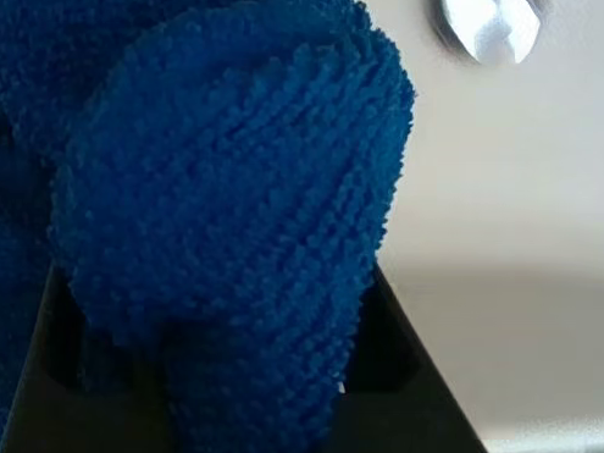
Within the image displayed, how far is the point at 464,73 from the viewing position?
19.68 inches

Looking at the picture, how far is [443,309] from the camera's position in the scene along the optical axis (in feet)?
1.51

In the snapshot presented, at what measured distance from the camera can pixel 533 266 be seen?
0.52 metres

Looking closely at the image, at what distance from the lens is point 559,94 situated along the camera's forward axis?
1.754 feet

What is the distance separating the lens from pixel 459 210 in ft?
1.68

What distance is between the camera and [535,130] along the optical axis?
53.1 centimetres

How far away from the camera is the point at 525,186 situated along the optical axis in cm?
53.2

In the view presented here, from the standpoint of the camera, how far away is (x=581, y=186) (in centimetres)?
55.1

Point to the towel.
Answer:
[126, 103]
